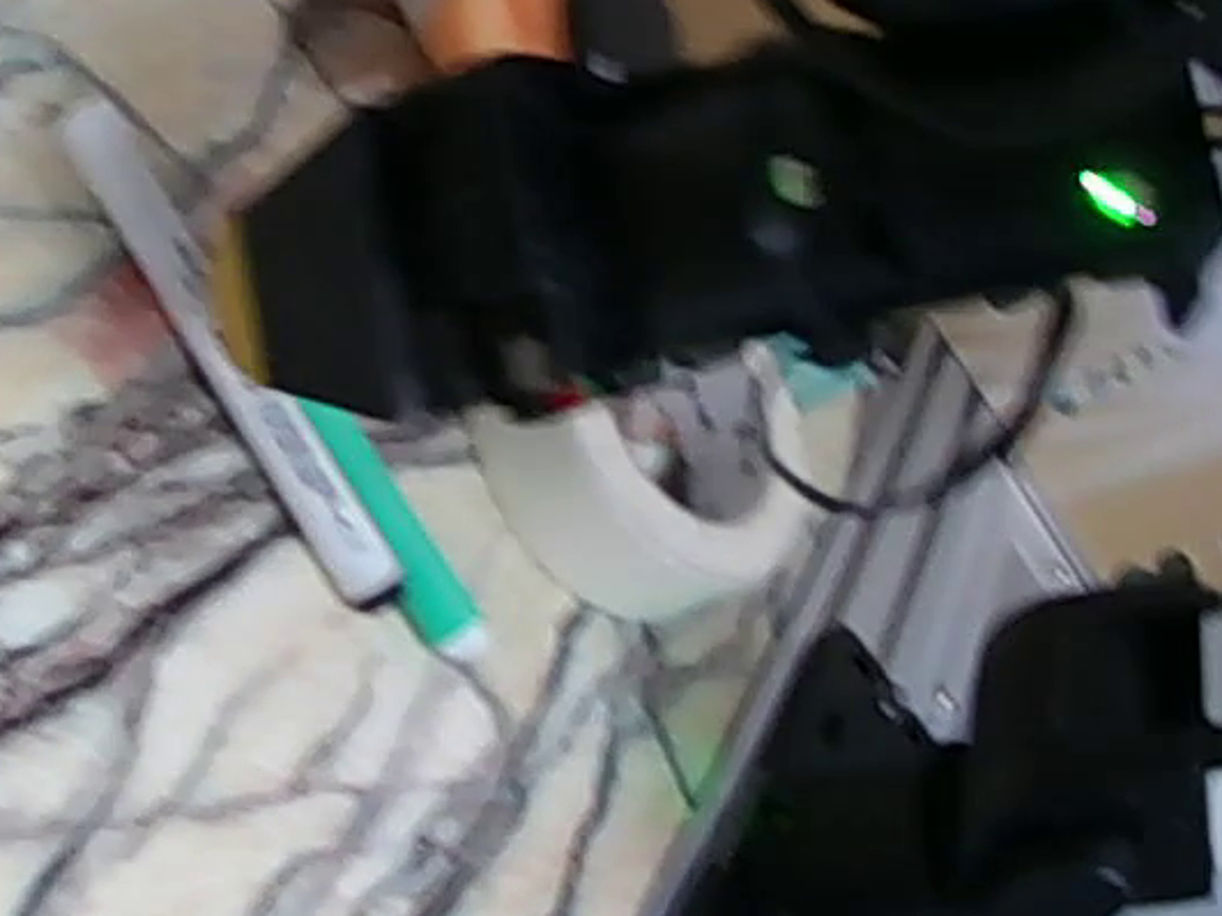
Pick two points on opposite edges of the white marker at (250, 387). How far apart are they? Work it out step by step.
True span ~ 14.6 cm
Edges: (80, 109), (381, 602)
Span in pixels = sqrt((381 - 80)**2 + (602 - 109)**2) = 578 px
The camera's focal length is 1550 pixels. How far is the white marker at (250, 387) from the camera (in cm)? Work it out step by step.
Distance from the camera = focal length * true span / span in pixels = 1550 * 14.6 / 578 = 39.2 cm
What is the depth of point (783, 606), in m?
0.503
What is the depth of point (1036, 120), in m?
0.240
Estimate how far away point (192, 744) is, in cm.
32.4
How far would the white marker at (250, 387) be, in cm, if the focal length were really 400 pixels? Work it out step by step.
Distance from the camera = focal length * true span / span in pixels = 400 * 14.6 / 578 = 10.1 cm
